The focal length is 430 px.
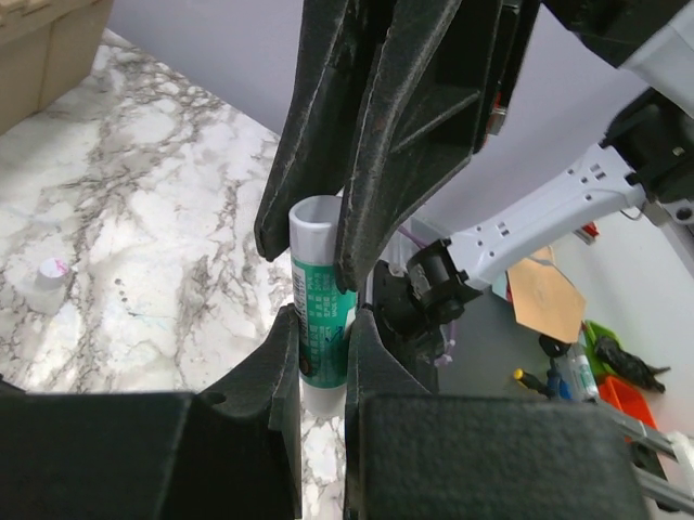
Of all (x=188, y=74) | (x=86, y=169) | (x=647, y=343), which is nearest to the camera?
(x=86, y=169)

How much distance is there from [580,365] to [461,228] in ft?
1.229

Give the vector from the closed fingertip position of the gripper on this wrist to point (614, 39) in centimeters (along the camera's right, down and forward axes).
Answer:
(13.5, -12.8, 5.5)

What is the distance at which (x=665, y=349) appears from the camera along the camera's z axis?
2110mm

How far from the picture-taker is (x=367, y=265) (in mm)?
122

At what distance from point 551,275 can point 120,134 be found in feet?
2.784

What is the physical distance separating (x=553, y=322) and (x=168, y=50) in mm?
814

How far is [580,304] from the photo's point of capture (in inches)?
33.67

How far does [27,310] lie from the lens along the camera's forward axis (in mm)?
345

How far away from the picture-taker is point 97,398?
3.4 centimetres

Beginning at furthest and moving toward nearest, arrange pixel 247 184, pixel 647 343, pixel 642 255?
1. pixel 642 255
2. pixel 647 343
3. pixel 247 184

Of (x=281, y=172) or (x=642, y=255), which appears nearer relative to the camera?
(x=281, y=172)

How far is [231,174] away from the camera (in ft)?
1.900

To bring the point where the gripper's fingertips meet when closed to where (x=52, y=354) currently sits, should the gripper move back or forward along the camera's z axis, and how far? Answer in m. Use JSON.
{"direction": "forward", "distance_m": 0.189}

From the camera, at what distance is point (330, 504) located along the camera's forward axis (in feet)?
1.341

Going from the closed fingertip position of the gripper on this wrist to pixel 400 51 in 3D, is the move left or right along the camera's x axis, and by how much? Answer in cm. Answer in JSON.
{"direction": "right", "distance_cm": 1.9}

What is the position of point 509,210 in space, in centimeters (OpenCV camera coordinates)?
(17.2, -5.9, 46.2)

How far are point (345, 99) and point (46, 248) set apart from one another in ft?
1.235

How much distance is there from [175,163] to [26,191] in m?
0.168

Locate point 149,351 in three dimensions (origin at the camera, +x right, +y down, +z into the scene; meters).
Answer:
(-0.184, 0.079, 0.385)

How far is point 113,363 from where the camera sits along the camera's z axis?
36.2 centimetres

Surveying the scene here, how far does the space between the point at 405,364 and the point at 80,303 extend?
374 mm

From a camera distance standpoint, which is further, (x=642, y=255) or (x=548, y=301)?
(x=642, y=255)

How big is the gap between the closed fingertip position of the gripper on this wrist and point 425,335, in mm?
474

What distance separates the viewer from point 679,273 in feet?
7.165

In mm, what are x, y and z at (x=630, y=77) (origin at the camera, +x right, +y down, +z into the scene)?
(412, -277, 619)

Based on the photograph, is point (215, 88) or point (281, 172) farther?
point (215, 88)
